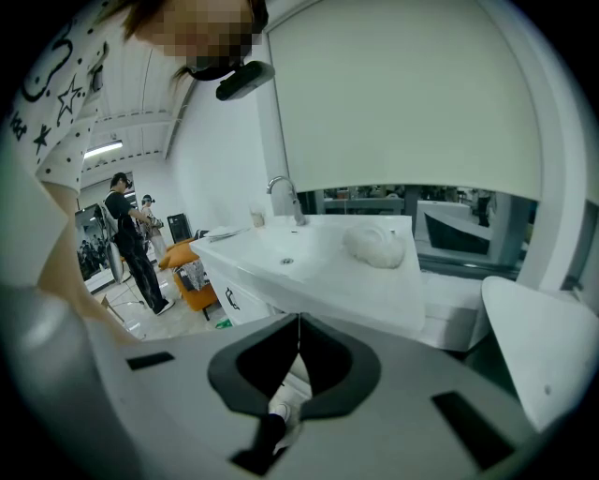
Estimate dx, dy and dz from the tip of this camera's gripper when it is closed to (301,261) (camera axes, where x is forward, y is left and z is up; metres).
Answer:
(0.502, -0.010, -0.027)

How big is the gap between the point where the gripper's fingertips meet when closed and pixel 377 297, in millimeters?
173

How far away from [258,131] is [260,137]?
44mm

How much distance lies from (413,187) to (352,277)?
0.652 meters

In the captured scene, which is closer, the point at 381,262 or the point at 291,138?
the point at 381,262

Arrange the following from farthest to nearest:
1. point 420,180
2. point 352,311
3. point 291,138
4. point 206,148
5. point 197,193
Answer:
1. point 197,193
2. point 206,148
3. point 291,138
4. point 420,180
5. point 352,311

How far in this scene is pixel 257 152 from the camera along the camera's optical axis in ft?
2.692

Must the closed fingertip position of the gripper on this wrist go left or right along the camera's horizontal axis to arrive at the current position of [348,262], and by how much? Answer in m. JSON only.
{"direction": "right", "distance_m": 0.127}

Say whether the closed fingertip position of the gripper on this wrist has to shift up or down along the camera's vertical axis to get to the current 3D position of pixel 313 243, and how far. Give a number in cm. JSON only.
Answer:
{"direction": "up", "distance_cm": 5.0}

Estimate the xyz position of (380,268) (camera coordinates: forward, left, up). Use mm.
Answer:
(292, -179, -58)

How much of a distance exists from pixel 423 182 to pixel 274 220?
85.9 cm

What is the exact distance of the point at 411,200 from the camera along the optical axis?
0.611 metres

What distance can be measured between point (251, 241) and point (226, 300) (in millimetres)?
377

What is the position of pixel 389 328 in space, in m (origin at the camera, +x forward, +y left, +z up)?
(0.152, -0.117, -0.113)

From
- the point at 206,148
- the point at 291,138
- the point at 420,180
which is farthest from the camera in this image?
the point at 206,148

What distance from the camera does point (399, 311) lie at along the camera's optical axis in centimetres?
16.2

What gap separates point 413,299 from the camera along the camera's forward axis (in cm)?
17.3

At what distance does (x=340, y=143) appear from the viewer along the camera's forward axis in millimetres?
676

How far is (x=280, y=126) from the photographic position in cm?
83.7

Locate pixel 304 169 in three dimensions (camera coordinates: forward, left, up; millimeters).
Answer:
(869, -24, 484)

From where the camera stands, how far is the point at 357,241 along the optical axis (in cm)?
35.7

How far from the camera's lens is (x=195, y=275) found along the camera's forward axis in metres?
0.978

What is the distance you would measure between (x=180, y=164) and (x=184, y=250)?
176.5cm

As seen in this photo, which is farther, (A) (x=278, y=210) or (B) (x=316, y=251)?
(A) (x=278, y=210)

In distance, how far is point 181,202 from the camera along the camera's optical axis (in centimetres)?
257.9

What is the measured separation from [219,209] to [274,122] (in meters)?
1.055

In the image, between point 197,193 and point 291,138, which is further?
point 197,193
